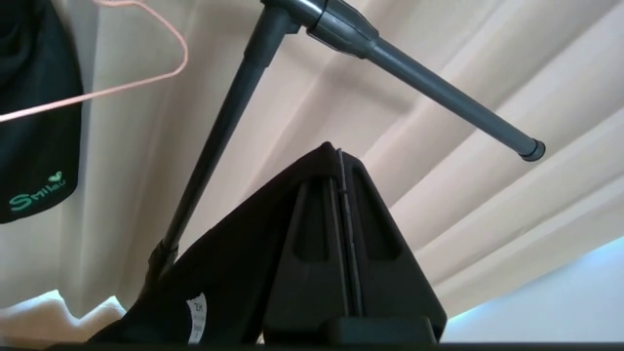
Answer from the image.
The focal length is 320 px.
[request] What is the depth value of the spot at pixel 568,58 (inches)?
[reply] 19.0 inches
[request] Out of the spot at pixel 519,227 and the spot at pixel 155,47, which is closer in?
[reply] the spot at pixel 155,47
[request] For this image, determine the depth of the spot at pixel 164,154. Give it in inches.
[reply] 24.8 inches
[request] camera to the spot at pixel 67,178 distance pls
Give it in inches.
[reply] 22.6 inches
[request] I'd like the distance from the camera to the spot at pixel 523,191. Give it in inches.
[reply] 27.4 inches
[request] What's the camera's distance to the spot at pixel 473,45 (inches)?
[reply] 18.2 inches
